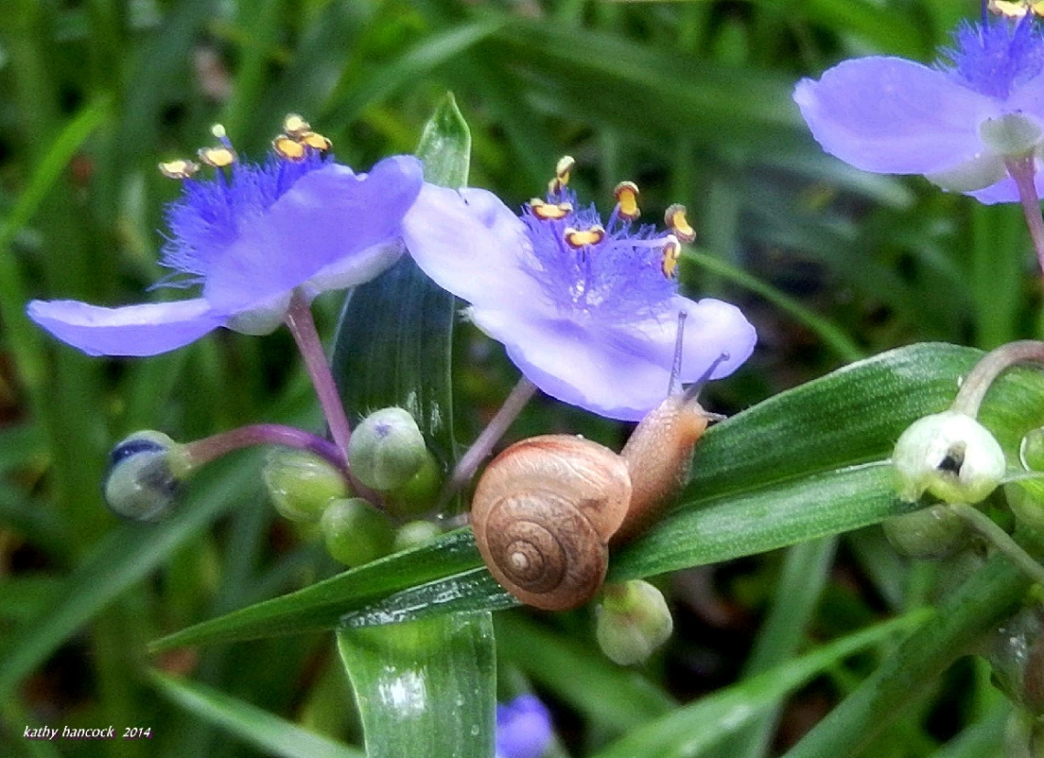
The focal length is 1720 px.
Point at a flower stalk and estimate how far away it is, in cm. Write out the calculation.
Position in the image: (318, 369)
Edge pixels: (295, 294), (347, 459)
Apparent span = sqrt((347 - 295)^2 + (459 - 294)^2) = 173 px
True span: about 1.6 cm
Depth = focal length * true span / apparent span = 1720 * 1.6 / 173 = 15.9 cm
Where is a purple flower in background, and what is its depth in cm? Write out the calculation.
Position in the image: (254, 244)
Edge pixels: (59, 339), (417, 163)
Apparent span = sqrt((417 - 59)^2 + (339 - 163)^2) = 399 px
True span: about 3.5 cm
Depth = focal length * true span / apparent span = 1720 * 3.5 / 399 = 15.1 cm
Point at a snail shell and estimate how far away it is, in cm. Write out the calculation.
Position in the image: (550, 518)
Edge pixels: (527, 603), (571, 437)
Apparent span = sqrt((571 - 527)^2 + (603 - 437)^2) = 172 px
True span: about 1.4 cm
Depth = focal length * true span / apparent span = 1720 * 1.4 / 172 = 14.0 cm
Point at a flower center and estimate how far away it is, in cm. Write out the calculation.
Position in the image: (603, 252)
Edge pixels: (522, 218), (677, 285)
Apparent span = sqrt((677 - 522)^2 + (285 - 218)^2) = 169 px
True span: about 1.6 cm
Depth = focal length * true span / apparent span = 1720 * 1.6 / 169 = 16.3 cm
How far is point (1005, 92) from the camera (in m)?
0.147
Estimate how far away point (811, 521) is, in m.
0.138
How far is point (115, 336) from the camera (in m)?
0.150
